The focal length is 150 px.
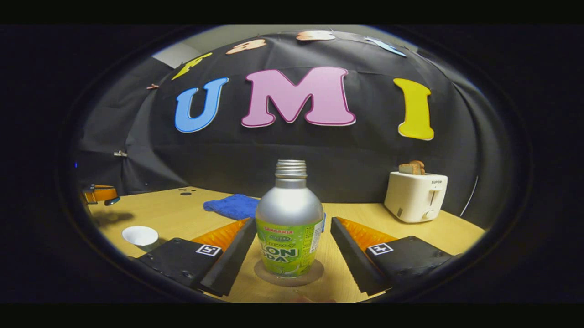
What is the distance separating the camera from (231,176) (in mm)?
526

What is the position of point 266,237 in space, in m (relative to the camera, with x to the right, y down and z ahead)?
(-0.023, 0.069, 0.113)

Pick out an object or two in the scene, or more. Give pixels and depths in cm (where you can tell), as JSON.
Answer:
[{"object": "round brown coaster", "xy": [290, 280]}, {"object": "white toaster", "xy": [415, 196], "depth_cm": 25.2}, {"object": "cup", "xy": [140, 236]}]

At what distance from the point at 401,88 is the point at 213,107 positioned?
2.333 ft

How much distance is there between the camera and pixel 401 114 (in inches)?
14.05

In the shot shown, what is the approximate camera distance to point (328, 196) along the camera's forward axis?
49.1 centimetres

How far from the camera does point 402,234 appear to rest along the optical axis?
22.8 cm

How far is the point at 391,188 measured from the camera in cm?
39.9

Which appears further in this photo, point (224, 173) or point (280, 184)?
point (224, 173)

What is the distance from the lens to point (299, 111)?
42.0cm

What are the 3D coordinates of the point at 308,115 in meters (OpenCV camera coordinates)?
(0.047, -0.184, 0.419)

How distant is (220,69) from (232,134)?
374 mm

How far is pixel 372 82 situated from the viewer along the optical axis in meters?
0.356

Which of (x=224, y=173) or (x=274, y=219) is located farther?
(x=224, y=173)

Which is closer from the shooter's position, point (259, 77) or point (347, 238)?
point (347, 238)

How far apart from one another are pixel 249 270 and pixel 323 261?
11.6cm

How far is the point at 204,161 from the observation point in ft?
1.733

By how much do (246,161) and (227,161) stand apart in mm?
84
